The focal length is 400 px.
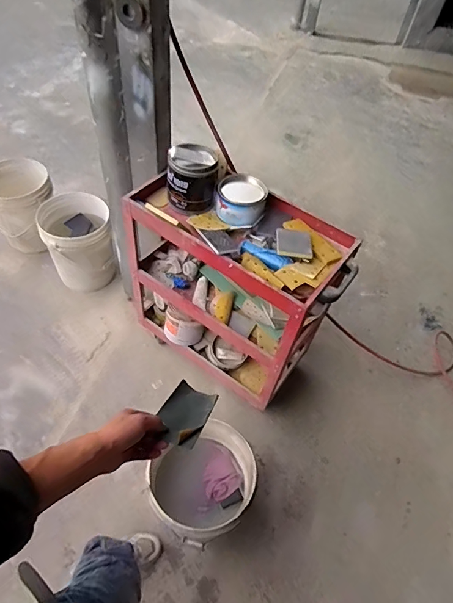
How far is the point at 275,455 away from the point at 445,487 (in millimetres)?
618

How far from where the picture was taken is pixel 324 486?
1428 mm

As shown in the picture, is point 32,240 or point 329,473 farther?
point 32,240

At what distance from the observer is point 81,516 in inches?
52.30

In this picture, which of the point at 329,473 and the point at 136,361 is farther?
the point at 136,361

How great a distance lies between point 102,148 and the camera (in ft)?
4.332

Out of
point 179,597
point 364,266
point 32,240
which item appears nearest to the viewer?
point 179,597

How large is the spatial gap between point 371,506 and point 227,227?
107.4 cm

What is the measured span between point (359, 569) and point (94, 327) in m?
1.352

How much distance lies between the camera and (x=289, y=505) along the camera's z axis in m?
1.387

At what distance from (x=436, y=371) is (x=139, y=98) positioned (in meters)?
1.552

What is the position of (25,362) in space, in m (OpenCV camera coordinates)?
(-0.821, 0.252, 1.643)

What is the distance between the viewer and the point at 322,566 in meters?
1.264

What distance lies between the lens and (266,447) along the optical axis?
5.040 ft

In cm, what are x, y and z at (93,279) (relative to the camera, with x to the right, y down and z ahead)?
(-62.5, -10.2, 189.6)

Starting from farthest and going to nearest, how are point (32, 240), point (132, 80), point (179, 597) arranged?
point (32, 240) > point (179, 597) > point (132, 80)

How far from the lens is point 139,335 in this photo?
1765 millimetres

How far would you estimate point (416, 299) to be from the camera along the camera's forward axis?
1.989 meters

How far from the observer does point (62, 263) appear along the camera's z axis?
5.716 ft

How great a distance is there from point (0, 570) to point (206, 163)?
1.343 meters

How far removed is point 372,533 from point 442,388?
0.670 metres

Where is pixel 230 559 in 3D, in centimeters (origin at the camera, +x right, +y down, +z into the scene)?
(1.2, 82.5, 127.5)

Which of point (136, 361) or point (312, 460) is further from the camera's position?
point (136, 361)
